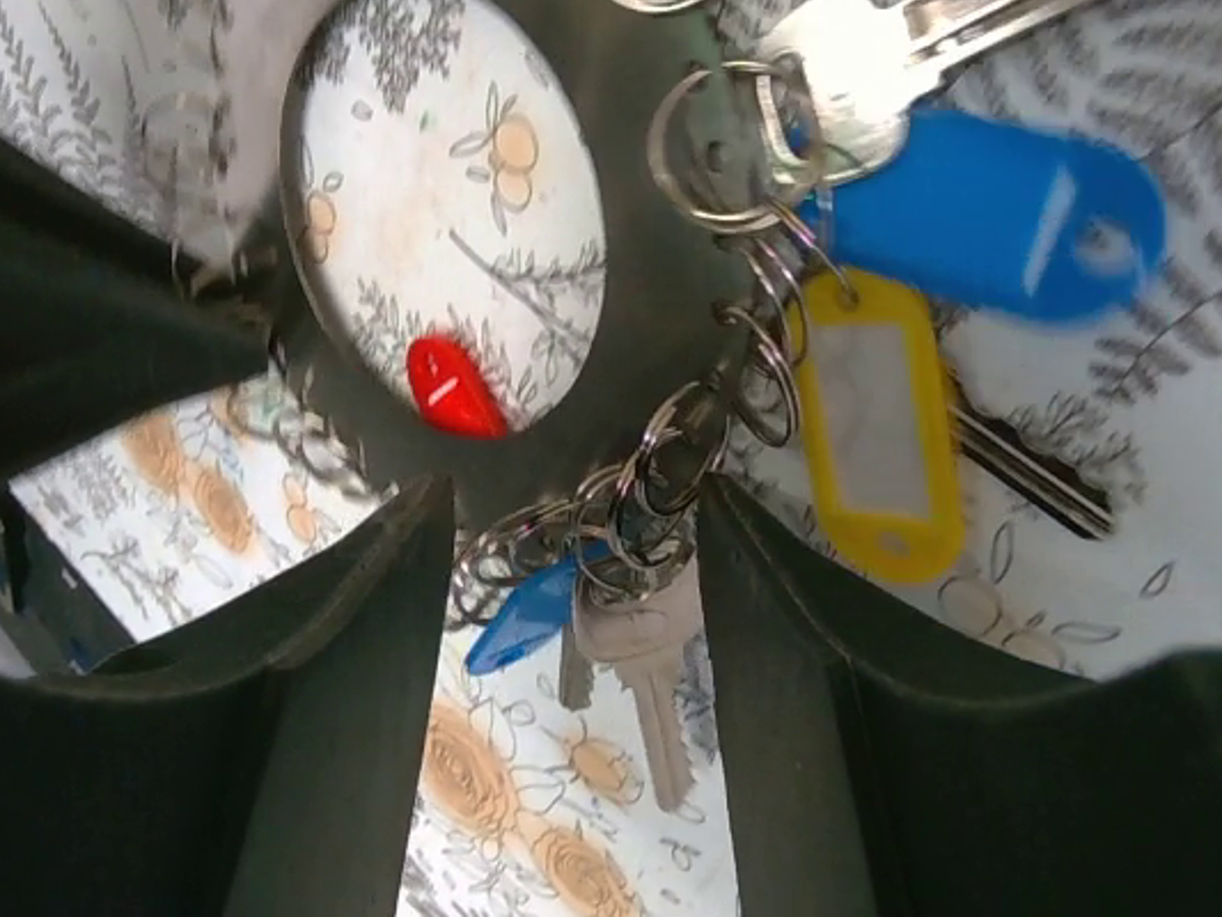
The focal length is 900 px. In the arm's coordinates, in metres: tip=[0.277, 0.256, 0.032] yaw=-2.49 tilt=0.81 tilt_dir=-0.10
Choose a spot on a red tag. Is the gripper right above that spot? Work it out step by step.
Red tag: pixel (455, 402)
Where the gripper would land: (615, 467)
Offset right in the image ≈ -0.044 m
Offset up in the image ≈ 0.001 m
Image right, in the arm's axes = (cos(yaw), sin(yaw)) = (cos(-2.49), sin(-2.49)) = (-0.795, -0.606)
Image up, in the arm's axes = (-sin(yaw), cos(yaw)) = (0.606, -0.795)
Move = offset right · image right + offset up · image up = -0.044 · (-0.795, -0.606) + 0.001 · (0.606, -0.795) = (0.036, 0.026) m
New position = tip + move = (0.277, 0.256) + (0.036, 0.026) = (0.313, 0.282) m
Length of the move = √(0.036² + 0.026²) = 0.044 m
Lined up (within 0.02 m)? 0.044 ≥ 0.02, so no
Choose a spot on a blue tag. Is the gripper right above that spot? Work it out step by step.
Blue tag: pixel (996, 216)
Where the gripper would land: (615, 467)
Offset right in the image ≈ 0.056 m
Offset up in the image ≈ 0.050 m
Image right, in the arm's axes = (cos(yaw), sin(yaw)) = (cos(-2.49), sin(-2.49)) = (-0.795, -0.606)
Image up, in the arm's axes = (-sin(yaw), cos(yaw)) = (0.606, -0.795)
Move = offset right · image right + offset up · image up = 0.056 · (-0.795, -0.606) + 0.050 · (0.606, -0.795) = (-0.014, -0.074) m
New position = tip + move = (0.277, 0.256) + (-0.014, -0.074) = (0.263, 0.182) m
Length of the move = √((-0.014)² + (-0.074)²) = 0.075 m
Lined up (within 0.02 m)? 0.075 ≥ 0.02, so no
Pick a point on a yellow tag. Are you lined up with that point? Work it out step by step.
Yellow tag: pixel (872, 379)
Where the gripper would land: (615, 467)
Offset right in the image ≈ 0.041 m
Offset up in the image ≈ 0.024 m
Image right, in the arm's axes = (cos(yaw), sin(yaw)) = (cos(-2.49), sin(-2.49)) = (-0.795, -0.606)
Image up, in the arm's axes = (-sin(yaw), cos(yaw)) = (0.606, -0.795)
Move = offset right · image right + offset up · image up = 0.041 · (-0.795, -0.606) + 0.024 · (0.606, -0.795) = (-0.018, -0.044) m
New position = tip + move = (0.277, 0.256) + (-0.018, -0.044) = (0.259, 0.212) m
Length of the move = √((-0.018)² + (-0.044)²) = 0.048 m
Lined up (within 0.02 m)? 0.048 ≥ 0.02, so no
